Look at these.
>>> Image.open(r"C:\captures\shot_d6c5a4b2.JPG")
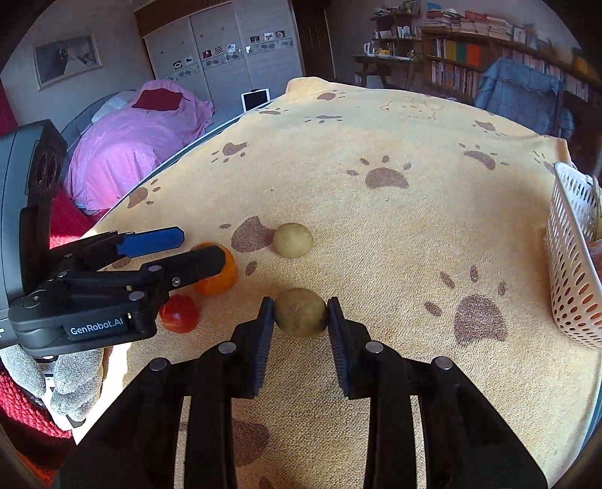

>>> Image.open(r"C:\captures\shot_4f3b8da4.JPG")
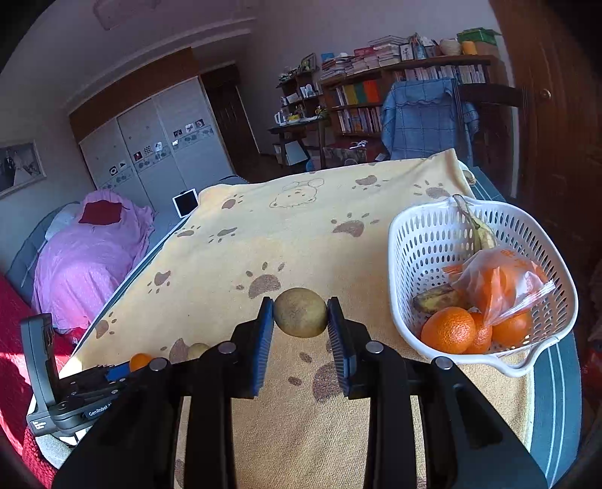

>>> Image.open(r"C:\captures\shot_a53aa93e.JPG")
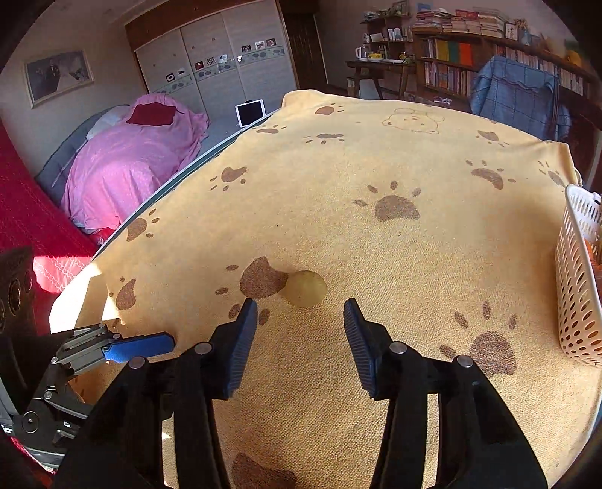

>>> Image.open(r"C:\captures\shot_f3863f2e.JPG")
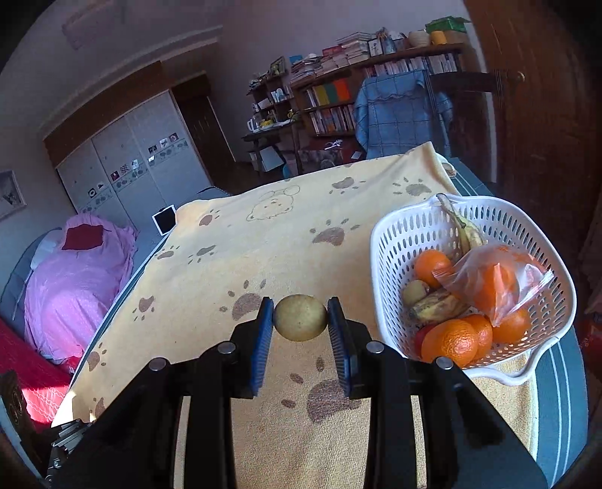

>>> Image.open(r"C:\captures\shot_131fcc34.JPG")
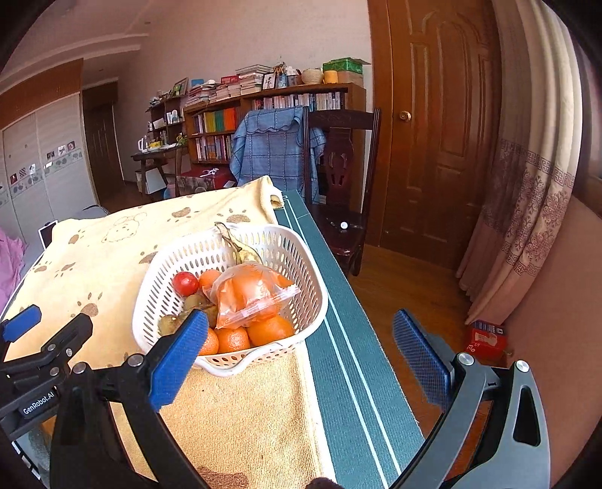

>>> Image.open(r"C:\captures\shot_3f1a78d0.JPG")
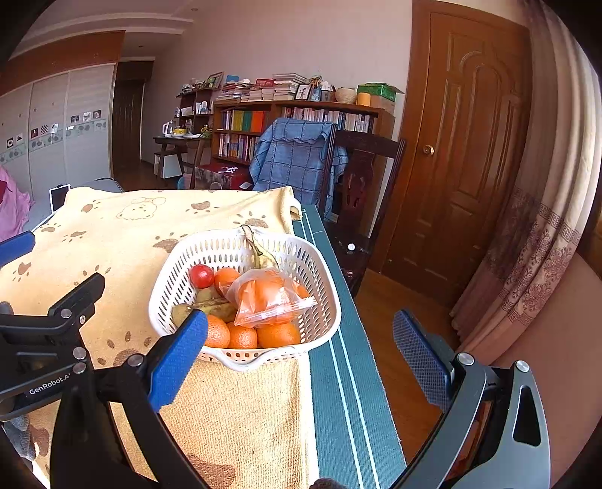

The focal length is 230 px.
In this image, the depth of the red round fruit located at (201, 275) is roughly 244 millimetres.
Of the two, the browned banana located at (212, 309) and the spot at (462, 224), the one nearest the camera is the browned banana located at (212, 309).
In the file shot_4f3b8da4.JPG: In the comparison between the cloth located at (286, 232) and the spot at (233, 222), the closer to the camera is the cloth located at (286, 232).
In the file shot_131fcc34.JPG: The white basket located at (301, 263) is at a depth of 233 millimetres.
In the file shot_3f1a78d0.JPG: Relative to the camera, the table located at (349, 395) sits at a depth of 191 millimetres.
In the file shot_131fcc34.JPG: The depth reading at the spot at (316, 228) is 420 millimetres.
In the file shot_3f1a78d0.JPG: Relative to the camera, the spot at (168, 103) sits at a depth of 2963 millimetres.
